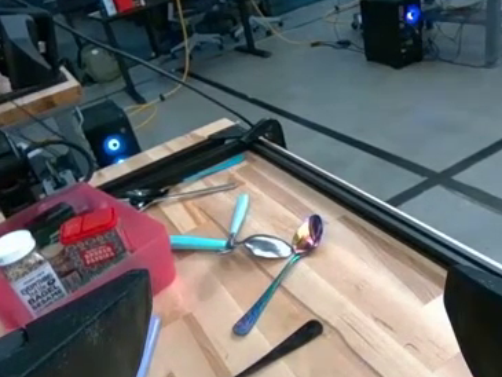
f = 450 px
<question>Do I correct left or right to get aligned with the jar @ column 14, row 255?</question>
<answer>left</answer>
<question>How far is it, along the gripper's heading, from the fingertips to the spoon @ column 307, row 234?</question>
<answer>approx. 0.380 meters</answer>
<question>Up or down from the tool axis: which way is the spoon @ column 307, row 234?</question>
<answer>down</answer>
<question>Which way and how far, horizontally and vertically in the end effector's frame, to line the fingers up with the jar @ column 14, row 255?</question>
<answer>left 0.264 meters / down 0.138 meters</answer>
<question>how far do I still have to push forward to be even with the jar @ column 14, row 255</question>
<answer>approx. 0.308 meters</answer>
